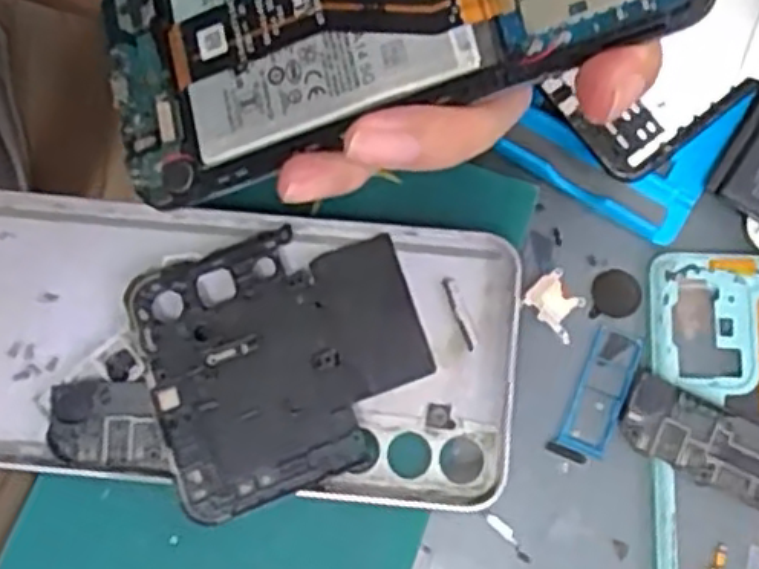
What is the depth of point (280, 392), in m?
0.251
